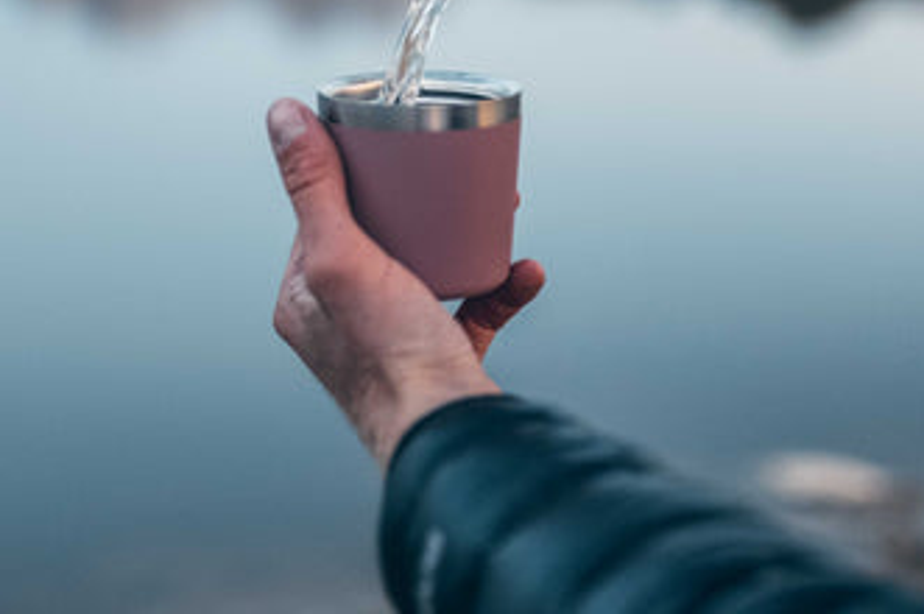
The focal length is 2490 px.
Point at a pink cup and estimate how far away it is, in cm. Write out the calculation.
Position in the image: (434, 174)
Edges: (381, 73), (489, 291)
Apparent size = sqrt((489 - 381)^2 + (291 - 73)^2) = 243 px
Real size ≈ 9.1 cm
Distance = focal length * real size / apparent size = 2490 * 9.1 / 243 = 93.2 cm
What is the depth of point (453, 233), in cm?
93.2
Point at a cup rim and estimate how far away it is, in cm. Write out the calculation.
Position in the image: (428, 110)
Edges: (316, 101), (520, 101)
Apparent size = 520 - 316 = 204 px
Real size ≈ 7.6 cm
Distance = focal length * real size / apparent size = 2490 * 7.6 / 204 = 92.8 cm
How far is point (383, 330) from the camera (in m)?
0.864
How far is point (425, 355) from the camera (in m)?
0.843
